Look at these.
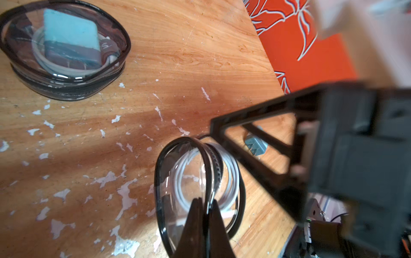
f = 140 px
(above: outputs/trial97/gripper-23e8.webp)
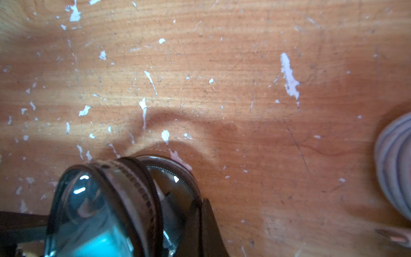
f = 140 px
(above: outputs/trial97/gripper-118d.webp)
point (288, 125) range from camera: 91 mm
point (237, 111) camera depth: 97 mm
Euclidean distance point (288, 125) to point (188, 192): 76 mm
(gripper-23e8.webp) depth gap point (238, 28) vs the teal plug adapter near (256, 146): 184 mm
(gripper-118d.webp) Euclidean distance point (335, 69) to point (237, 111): 62 mm
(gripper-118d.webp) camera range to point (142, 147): 109 mm
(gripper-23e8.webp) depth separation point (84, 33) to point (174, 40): 125 mm
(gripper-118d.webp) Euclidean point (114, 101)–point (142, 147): 41 mm
